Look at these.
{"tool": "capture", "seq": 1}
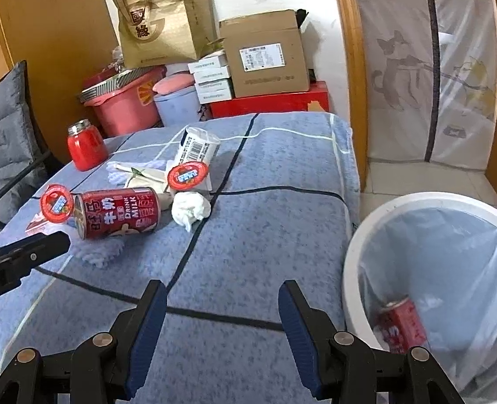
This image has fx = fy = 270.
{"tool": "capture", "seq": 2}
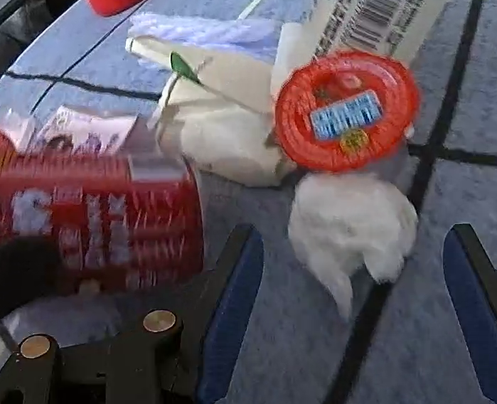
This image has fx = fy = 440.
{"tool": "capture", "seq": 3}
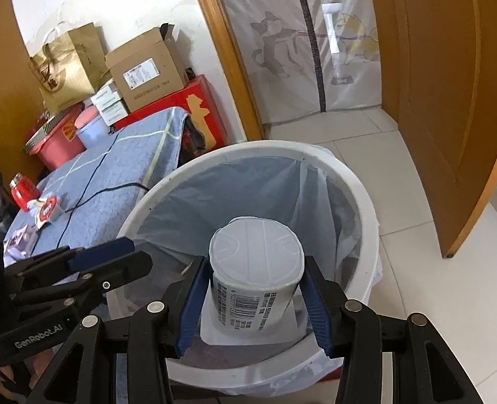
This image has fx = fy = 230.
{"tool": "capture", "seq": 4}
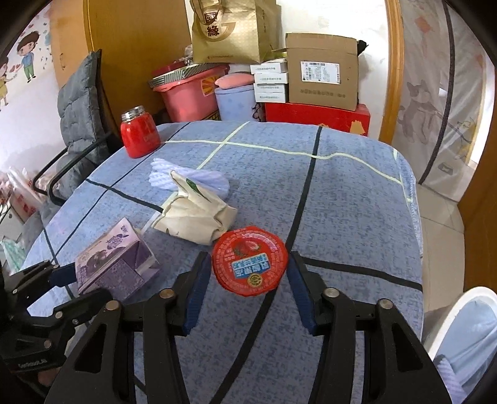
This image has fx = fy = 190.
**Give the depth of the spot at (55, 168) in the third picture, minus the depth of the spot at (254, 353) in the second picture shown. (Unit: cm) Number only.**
63.4

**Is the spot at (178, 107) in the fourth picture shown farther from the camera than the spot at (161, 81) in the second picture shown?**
Yes.

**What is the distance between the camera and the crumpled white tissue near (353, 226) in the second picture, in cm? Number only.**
12.6

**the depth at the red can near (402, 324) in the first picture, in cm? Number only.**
24.7

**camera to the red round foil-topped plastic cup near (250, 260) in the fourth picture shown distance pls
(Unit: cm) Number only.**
11.5

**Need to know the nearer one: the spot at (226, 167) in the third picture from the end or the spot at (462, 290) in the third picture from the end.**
spot at (462, 290) in the third picture from the end

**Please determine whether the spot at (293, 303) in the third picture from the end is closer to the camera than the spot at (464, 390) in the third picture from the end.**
No.

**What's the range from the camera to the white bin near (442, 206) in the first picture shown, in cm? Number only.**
25.4

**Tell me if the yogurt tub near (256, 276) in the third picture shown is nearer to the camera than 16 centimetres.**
Yes.

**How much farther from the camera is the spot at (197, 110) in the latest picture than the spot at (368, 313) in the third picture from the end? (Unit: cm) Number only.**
56.3

